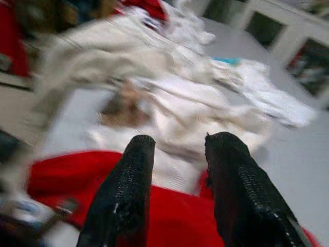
Prompt: I wonder if the spot at (149, 142) is further away from the camera than the spot at (162, 144). Answer yes or no.
Response: No.

Prompt: From this vantage point, how far off is the spot at (110, 50)? Roughly is fine. Spell it out.
Response: Forty-five centimetres.

Prompt: From this vantage point, how far off is the spot at (127, 21)? Roughly is fine. Spell it out.
Response: Fifty-eight centimetres.

Prompt: Say the depth of the spot at (161, 175). Roughly is fine. Spell it out.
Response: Twenty-five centimetres.

Prompt: What's the distance to the spot at (49, 238) from the camera position? Roughly is fine. Spell it out.
Response: Nineteen centimetres.

Prompt: Where along the depth axis is the spot at (91, 110), counting from the camera? Roughly is fine. Spell it out.
Response: Thirty-four centimetres.

Prompt: Between the spot at (161, 175) and the spot at (49, 238), how far is it? Roughly is fine. Spell it out.
Response: Thirteen centimetres.

Prompt: The spot at (127, 21) and the spot at (149, 142): distance? Roughly is fine. Spell it out.
Response: Fifty-seven centimetres.

